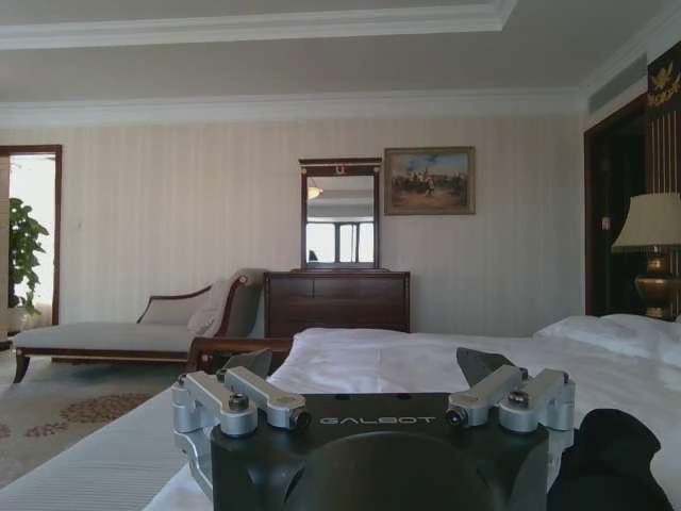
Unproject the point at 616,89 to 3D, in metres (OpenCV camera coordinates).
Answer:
(2.068, -1.288, 3.121)

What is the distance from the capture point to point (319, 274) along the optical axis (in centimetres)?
328.2

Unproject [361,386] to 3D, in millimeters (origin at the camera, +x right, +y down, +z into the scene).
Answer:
(45, 286, 954)

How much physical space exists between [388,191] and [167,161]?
206.1cm

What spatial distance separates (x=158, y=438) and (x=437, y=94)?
11.530 ft

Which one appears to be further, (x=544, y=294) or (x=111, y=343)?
(x=544, y=294)

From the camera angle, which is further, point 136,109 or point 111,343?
point 136,109

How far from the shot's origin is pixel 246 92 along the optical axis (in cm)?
370.6

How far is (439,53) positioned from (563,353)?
251.3 centimetres

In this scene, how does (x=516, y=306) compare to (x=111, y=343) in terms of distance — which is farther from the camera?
(x=516, y=306)

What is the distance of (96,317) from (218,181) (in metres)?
1.72

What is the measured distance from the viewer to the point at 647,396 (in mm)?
886

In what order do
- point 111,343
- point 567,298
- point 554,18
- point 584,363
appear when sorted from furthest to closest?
point 567,298
point 111,343
point 554,18
point 584,363

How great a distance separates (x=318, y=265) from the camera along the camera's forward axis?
372.4 cm

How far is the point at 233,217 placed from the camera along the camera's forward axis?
12.535ft

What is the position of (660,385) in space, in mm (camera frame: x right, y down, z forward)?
(737, 288, 960)

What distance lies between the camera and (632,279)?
3327 millimetres

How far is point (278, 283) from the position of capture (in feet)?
10.83

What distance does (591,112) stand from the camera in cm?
347.9

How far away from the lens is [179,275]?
12.610 ft

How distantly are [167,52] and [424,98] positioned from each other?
6.947ft

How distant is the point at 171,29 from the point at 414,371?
2.91m

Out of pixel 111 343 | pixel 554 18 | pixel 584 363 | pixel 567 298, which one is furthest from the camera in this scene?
pixel 567 298
